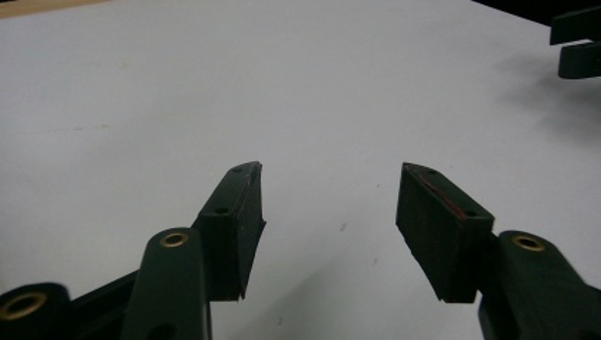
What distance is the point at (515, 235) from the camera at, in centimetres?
Approximately 6.8 cm

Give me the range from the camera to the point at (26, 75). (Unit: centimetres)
Approximately 21.2 cm

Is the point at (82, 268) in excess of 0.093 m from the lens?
Yes

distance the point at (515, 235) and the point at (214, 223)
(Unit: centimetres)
Approximately 6.8 cm

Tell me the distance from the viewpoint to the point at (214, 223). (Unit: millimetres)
Approximately 72 mm

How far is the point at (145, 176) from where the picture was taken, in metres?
Approximately 0.165 m

